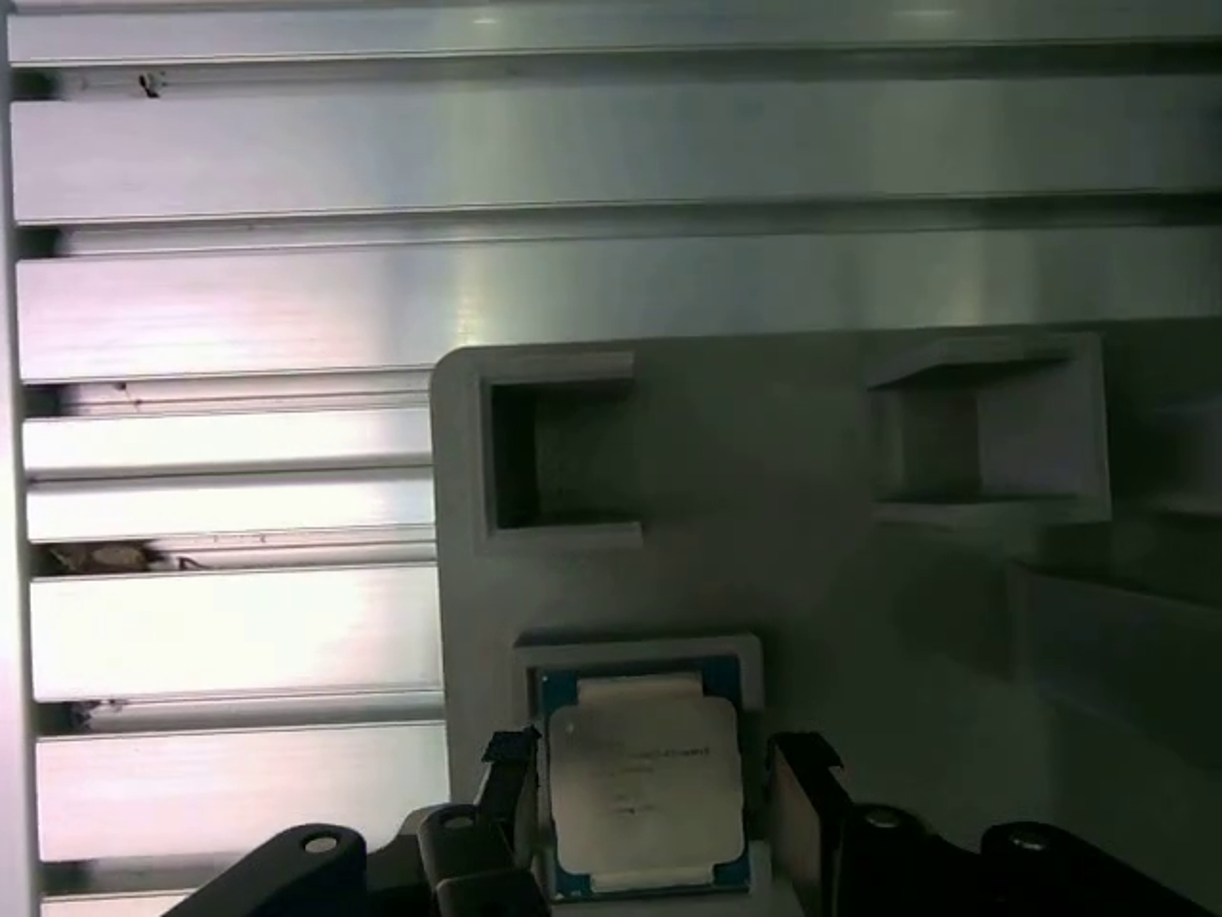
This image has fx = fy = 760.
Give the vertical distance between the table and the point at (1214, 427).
approximately 3 centimetres
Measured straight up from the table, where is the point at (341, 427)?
approximately 0 centimetres
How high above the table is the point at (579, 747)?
approximately 2 centimetres
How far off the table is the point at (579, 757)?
approximately 2 centimetres
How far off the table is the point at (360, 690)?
approximately 0 centimetres
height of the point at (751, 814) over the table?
approximately 2 centimetres
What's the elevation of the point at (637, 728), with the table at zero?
approximately 2 centimetres
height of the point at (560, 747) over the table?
approximately 2 centimetres
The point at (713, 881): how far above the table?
approximately 2 centimetres
